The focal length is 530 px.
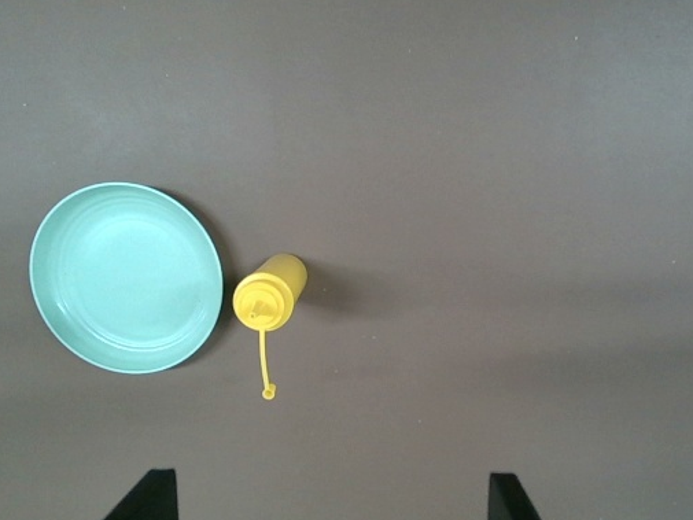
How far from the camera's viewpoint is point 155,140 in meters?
0.549

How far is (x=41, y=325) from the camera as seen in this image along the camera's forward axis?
593mm

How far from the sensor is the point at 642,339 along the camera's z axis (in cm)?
54.5

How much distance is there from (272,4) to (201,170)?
0.568 ft

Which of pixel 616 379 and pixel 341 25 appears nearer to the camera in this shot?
pixel 341 25

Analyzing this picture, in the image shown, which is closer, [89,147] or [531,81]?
[531,81]

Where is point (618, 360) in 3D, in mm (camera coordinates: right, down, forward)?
(292, 108, 550)

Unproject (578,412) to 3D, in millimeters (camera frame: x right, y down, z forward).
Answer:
(256, 168, 563)

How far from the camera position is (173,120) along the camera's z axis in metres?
0.545

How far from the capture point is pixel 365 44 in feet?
1.704

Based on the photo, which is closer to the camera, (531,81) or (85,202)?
(531,81)

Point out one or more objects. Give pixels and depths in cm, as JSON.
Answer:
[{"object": "mustard bottle", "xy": [271, 294], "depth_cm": 40.9}]

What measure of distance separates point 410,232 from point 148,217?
0.268 metres

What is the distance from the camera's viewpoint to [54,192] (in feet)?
1.859

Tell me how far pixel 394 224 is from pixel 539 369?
22.3 cm

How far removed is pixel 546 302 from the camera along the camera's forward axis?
0.546 m

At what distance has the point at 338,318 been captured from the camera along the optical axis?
0.564 m

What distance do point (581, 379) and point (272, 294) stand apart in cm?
35.9
